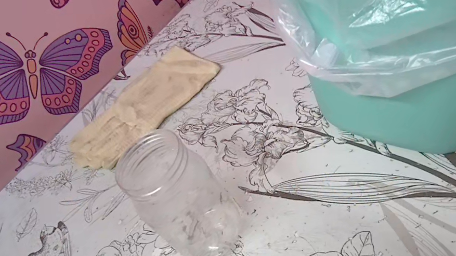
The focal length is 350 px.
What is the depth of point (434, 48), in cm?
24.1
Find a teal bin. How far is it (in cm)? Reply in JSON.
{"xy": [440, 117], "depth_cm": 30.3}
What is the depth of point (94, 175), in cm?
51.5
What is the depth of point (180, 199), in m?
0.290
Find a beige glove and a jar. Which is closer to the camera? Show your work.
Beige glove: at (180, 74), depth: about 57.7 cm
Jar: at (186, 206), depth: about 29.8 cm
Compare the depths: 29.8 < 57.7
Closer to the camera: jar
